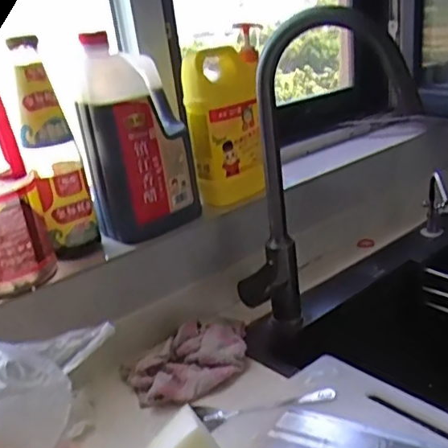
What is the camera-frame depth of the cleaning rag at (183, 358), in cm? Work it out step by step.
Edges: (136, 395), (244, 325)
True size across the view ≈ 16.5 cm
Size in pixels = sqrt((244 - 136)^2 + (395 - 325)^2) = 129 px
Focal length ≈ 570 px
Depth = focal length * true size / size in pixels = 570 * 16.5 / 129 = 72.9 cm
